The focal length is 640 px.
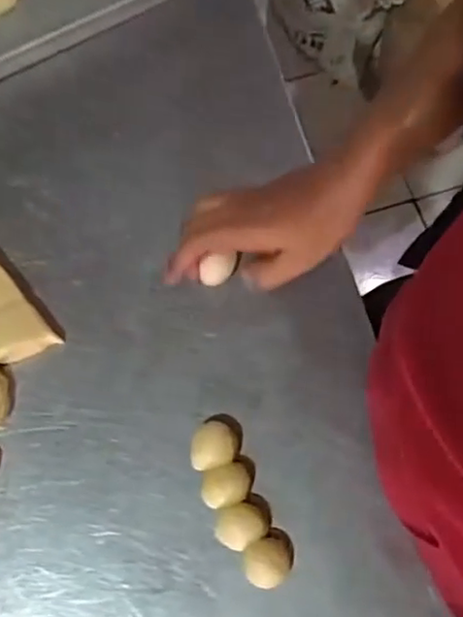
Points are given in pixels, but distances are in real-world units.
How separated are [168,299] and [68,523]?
197mm

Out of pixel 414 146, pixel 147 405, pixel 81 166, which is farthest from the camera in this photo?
pixel 81 166

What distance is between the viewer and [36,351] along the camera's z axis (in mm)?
526

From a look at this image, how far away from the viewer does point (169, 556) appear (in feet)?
1.61

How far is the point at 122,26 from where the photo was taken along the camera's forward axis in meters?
0.64

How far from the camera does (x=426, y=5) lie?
127.1 cm

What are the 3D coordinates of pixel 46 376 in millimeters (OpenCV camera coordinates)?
(-153, 57, 527)

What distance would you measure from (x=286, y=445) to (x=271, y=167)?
0.809 feet

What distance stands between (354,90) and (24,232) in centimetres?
127.8

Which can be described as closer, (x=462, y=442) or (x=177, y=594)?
(x=462, y=442)

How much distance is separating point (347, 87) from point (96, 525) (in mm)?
1414

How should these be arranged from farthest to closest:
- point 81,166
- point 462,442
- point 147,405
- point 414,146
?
point 81,166, point 147,405, point 414,146, point 462,442

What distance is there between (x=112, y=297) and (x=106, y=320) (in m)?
0.02

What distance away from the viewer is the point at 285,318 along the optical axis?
54.1cm

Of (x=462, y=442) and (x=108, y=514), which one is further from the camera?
(x=108, y=514)

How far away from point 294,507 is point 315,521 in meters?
0.02

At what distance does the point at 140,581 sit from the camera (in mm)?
486

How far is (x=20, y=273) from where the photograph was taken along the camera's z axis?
0.56 m

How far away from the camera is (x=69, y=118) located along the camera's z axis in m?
0.59

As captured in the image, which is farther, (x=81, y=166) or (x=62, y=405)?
(x=81, y=166)

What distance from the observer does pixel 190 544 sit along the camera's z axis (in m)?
0.49

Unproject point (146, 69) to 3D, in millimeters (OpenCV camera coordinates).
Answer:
(-85, -239, 642)

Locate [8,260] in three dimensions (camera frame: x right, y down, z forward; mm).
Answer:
(-191, -41, 547)
